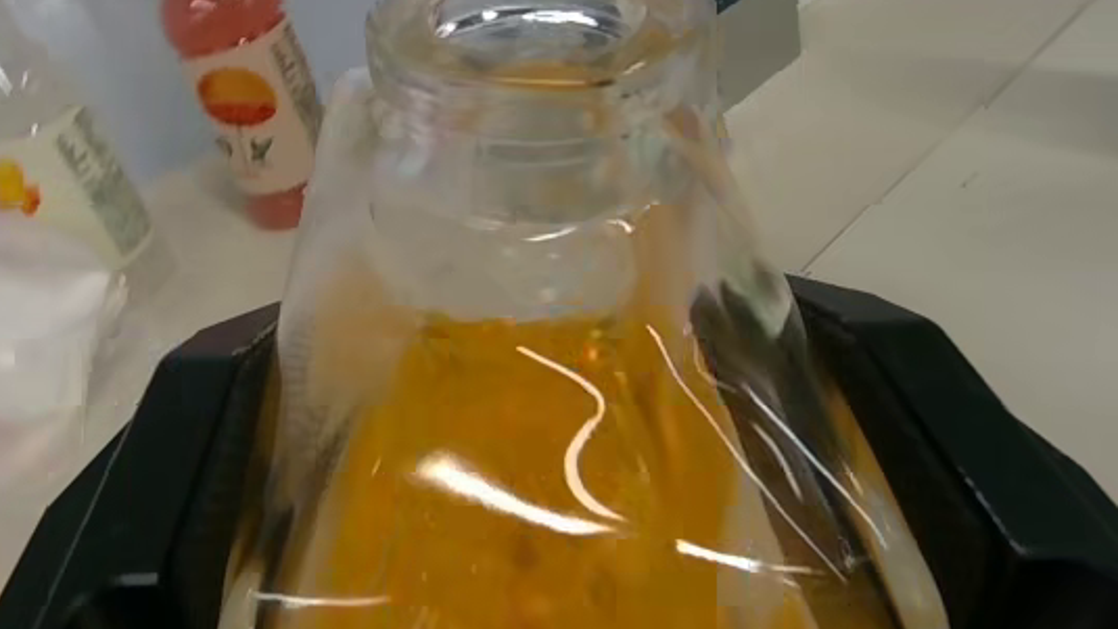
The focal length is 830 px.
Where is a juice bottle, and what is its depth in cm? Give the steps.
Pixel: (224, 17)
Edge pixels: (180, 55), (282, 8)
Size in pixels = sqrt((282 - 180)**2 + (55 - 8)**2) = 112 px
True size ~ 5.9 cm
Distance = focal length * true size / size in pixels = 830 * 5.9 / 112 = 43.7 cm
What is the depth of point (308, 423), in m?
0.074
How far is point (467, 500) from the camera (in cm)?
7.0
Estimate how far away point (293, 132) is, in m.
0.443
